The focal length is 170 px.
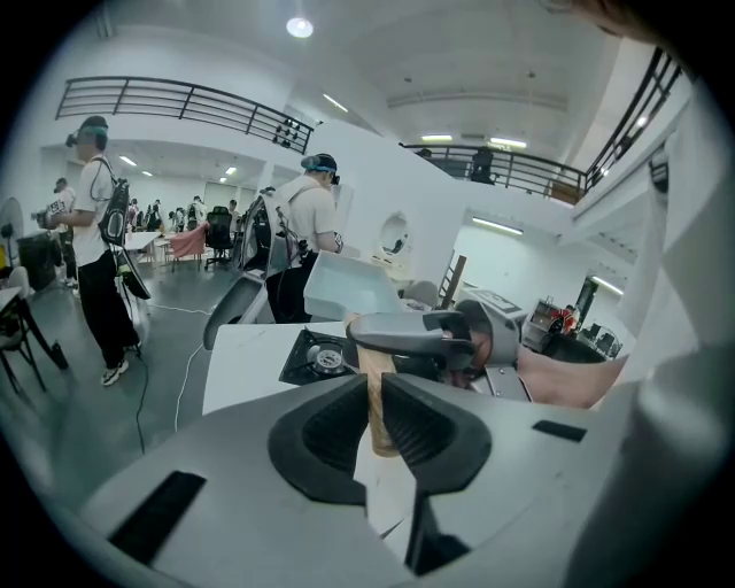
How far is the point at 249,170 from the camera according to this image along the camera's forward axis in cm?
349.4

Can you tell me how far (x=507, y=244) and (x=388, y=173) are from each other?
3.50m

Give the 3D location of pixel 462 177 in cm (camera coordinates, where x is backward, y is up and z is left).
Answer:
(-325.1, 265.5, -208.1)

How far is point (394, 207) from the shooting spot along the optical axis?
7.743 feet

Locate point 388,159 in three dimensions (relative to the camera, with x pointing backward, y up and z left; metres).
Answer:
(-2.268, 2.074, -0.275)

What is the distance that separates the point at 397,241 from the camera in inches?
95.39

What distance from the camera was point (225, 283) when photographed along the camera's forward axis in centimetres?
229.3

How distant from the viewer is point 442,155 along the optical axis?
3.62 m

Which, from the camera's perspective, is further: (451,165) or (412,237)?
(451,165)

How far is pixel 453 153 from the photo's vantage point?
3.26m

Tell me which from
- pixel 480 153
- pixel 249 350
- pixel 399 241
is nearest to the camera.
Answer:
pixel 249 350

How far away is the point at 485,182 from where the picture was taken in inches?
119.44

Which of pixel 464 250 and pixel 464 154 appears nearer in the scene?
pixel 464 154

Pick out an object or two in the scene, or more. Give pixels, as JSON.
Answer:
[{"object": "pan", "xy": [350, 287]}]

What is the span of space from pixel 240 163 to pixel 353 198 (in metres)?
3.19

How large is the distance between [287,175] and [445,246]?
444.9 cm

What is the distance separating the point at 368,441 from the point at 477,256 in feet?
15.96

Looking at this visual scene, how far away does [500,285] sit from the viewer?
3.87m
